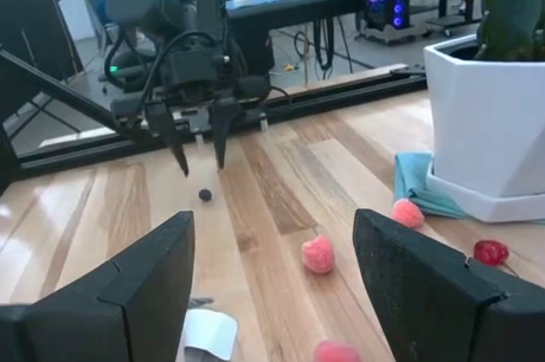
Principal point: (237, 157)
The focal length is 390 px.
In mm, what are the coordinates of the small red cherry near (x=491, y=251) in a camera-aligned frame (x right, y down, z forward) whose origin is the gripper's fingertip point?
[183, 52, 183]
